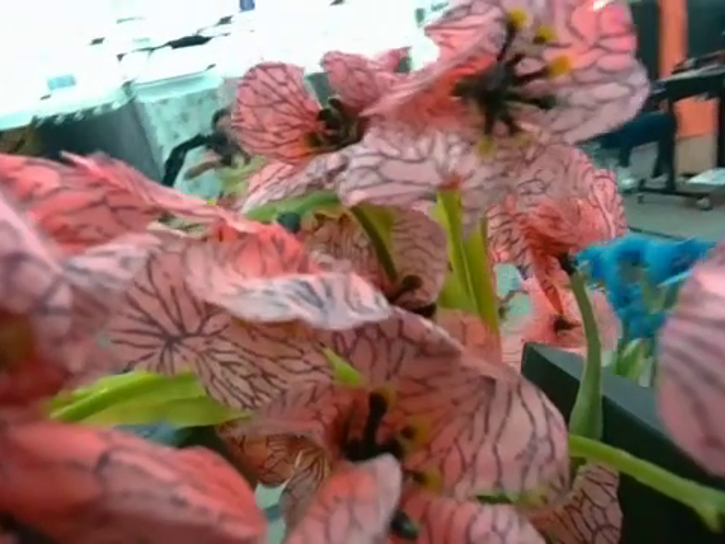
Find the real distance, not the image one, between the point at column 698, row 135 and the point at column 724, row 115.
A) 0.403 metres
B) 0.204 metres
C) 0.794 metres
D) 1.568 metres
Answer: B
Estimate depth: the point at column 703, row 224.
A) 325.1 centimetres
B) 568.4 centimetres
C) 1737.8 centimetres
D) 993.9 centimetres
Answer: A
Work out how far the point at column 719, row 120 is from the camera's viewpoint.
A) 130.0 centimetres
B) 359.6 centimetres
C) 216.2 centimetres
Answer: B
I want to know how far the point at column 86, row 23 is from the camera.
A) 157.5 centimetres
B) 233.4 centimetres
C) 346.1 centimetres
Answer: C
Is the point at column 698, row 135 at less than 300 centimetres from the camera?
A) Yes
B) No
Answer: B
